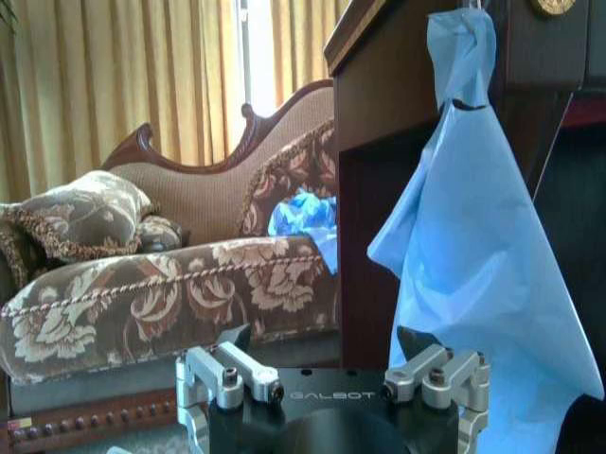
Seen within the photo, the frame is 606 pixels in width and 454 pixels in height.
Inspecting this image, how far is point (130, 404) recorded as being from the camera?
0.918 m

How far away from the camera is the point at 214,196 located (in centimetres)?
171.8

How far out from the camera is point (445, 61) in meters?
0.272

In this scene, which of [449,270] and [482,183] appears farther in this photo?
[449,270]

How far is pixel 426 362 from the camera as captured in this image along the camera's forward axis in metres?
0.151

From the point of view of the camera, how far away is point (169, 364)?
0.936m

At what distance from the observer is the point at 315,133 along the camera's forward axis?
165.3cm

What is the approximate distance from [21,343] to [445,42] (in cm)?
105.7

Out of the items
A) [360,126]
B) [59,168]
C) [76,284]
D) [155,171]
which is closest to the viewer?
[360,126]

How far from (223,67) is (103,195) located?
141.4 cm

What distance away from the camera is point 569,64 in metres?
0.250

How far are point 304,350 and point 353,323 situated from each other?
0.418m

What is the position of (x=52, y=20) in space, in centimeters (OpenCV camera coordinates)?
(-170.5, -107.3, 206.1)

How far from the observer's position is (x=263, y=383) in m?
0.133

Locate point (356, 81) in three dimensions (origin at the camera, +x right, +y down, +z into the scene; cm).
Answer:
(8.9, -19.9, 53.9)

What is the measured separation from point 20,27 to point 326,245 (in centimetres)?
244.2

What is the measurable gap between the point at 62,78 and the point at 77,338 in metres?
1.921

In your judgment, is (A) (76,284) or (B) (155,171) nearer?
(A) (76,284)

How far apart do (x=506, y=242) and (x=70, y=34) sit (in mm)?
2746

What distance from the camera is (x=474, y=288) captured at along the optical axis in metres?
0.276

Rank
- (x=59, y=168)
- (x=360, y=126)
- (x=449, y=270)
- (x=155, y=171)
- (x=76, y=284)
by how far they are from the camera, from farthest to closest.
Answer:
(x=59, y=168)
(x=155, y=171)
(x=76, y=284)
(x=360, y=126)
(x=449, y=270)

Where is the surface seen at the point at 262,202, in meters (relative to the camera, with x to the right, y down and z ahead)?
(-0.209, -0.109, 1.504)
